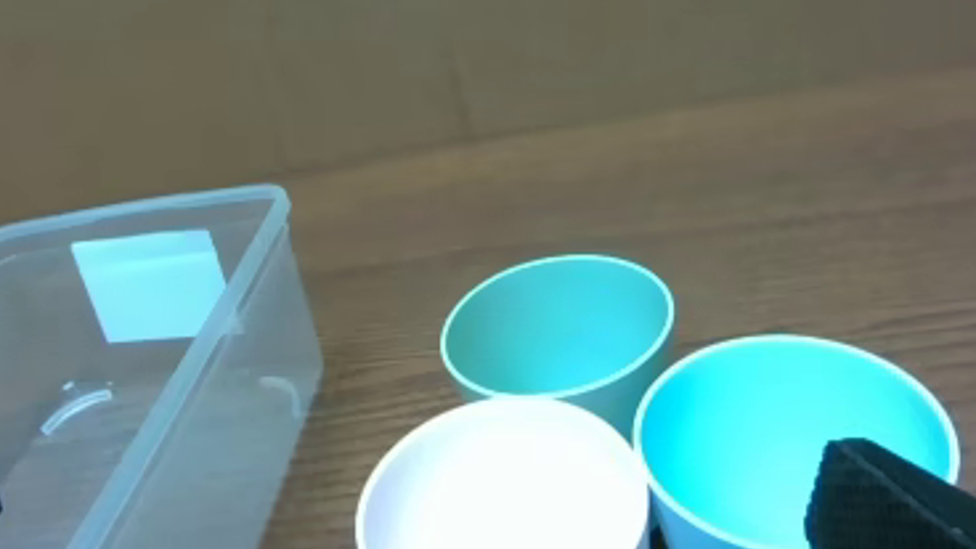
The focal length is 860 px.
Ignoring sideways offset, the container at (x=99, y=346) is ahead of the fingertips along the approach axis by 0.32 meters.
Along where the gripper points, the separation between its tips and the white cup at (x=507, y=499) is 0.11 meters.
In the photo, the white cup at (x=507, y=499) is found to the right of the gripper.
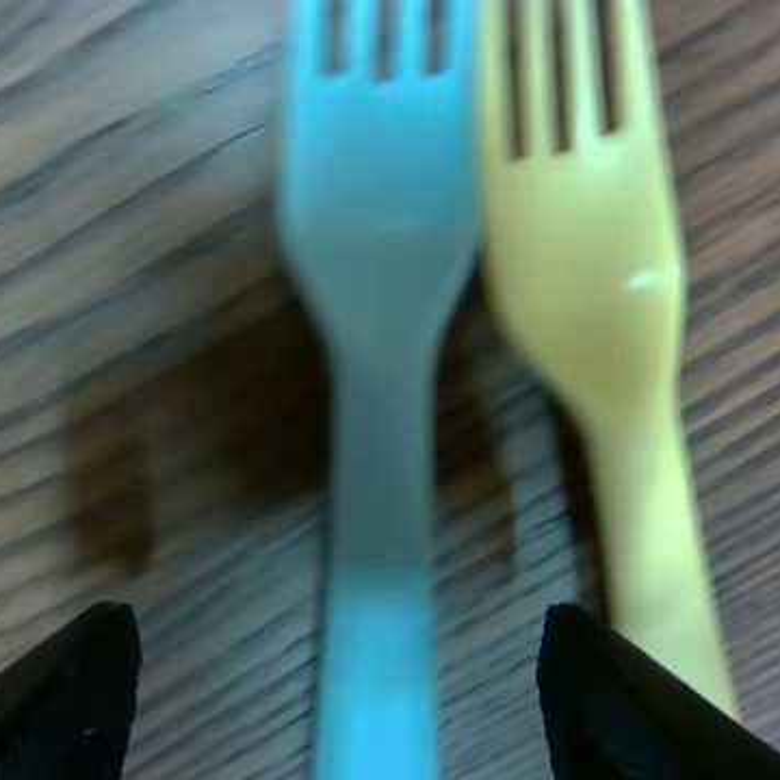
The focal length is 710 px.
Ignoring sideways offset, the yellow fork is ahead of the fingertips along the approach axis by 0.02 meters.
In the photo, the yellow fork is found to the right of the gripper.
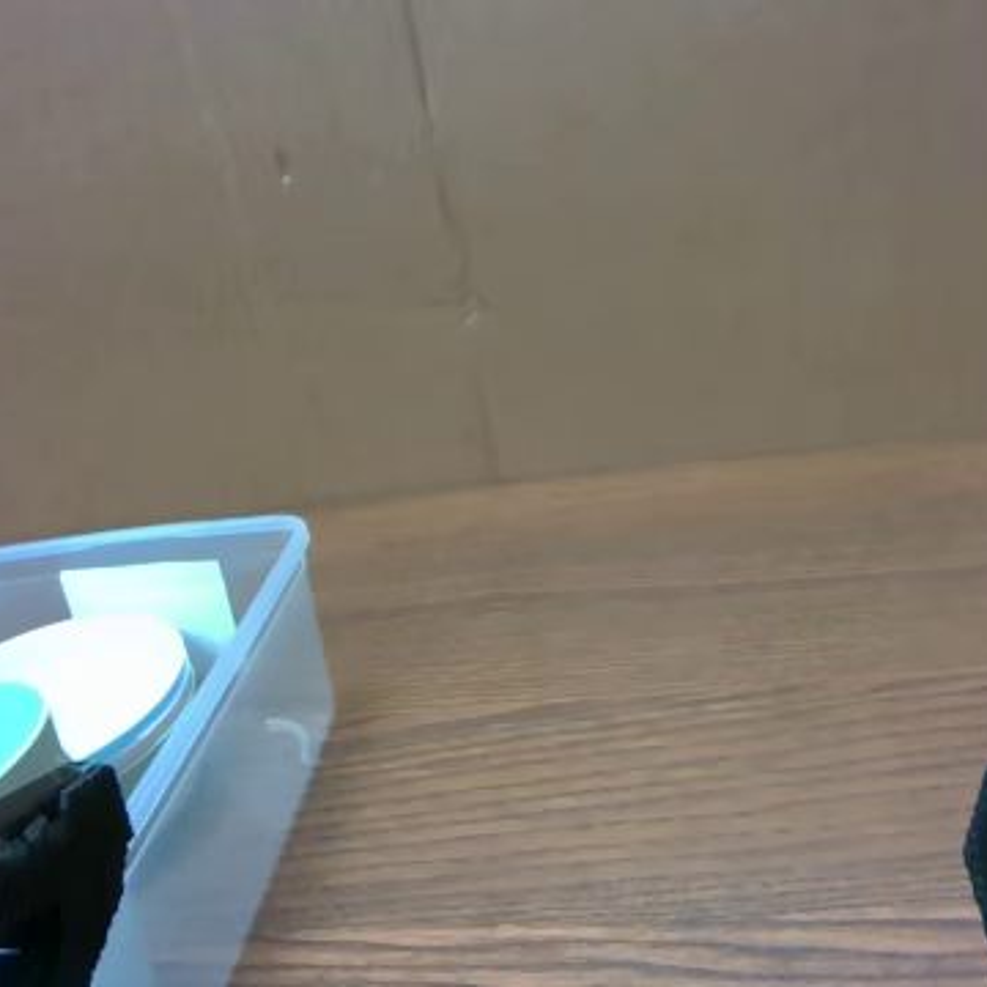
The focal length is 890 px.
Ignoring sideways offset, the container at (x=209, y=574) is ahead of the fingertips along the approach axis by 0.29 meters.
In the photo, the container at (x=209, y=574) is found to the left of the gripper.
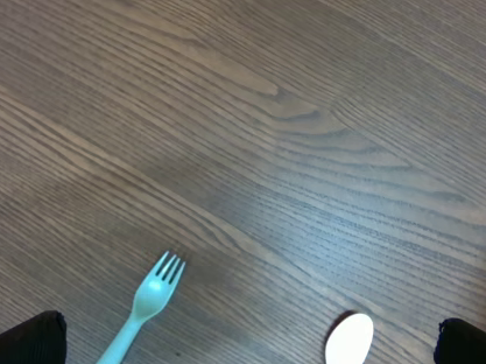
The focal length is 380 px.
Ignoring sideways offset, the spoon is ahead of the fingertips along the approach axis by 0.15 meters.
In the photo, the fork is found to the left of the gripper.
